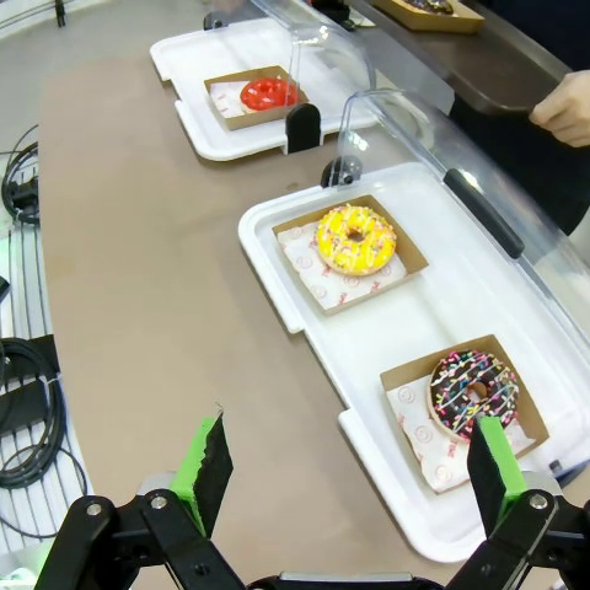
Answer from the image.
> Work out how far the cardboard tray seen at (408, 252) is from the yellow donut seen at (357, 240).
64 mm
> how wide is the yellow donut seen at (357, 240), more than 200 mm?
no
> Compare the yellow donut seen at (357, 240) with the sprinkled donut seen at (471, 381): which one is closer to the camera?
the sprinkled donut
